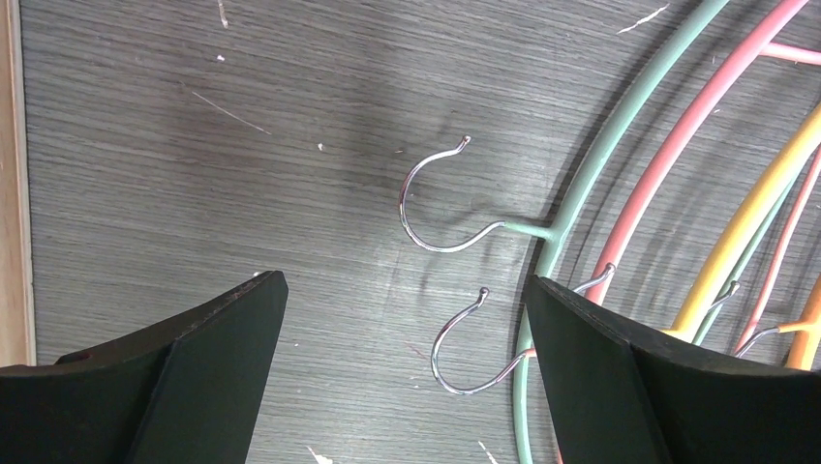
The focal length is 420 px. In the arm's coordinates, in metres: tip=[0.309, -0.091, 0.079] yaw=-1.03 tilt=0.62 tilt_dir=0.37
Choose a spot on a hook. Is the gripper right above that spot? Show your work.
Hook: pixel (523, 355)
Spot straight below the gripper: (389, 236)
Offset right in the image ≈ 0.064 m
Offset up in the image ≈ -0.057 m
Image right, in the arm's axes = (cos(yaw), sin(yaw)) = (cos(-1.03), sin(-1.03)) = (0.515, -0.857)
Image up, in the arm's axes = (-sin(yaw), cos(yaw)) = (0.857, 0.515)
Move = offset right × image right + offset up × image up = 0.064 × (0.515, -0.857) + (-0.057) × (0.857, 0.515) = (-0.016, -0.084) m
Goal = tip + move = (0.309, -0.091) + (-0.016, -0.084) = (0.293, -0.175) m
Length of the move = √((-0.016)² + (-0.084)²) = 0.086 m
Lined up (within 0.02 m)? 0.086 ≥ 0.02, so no
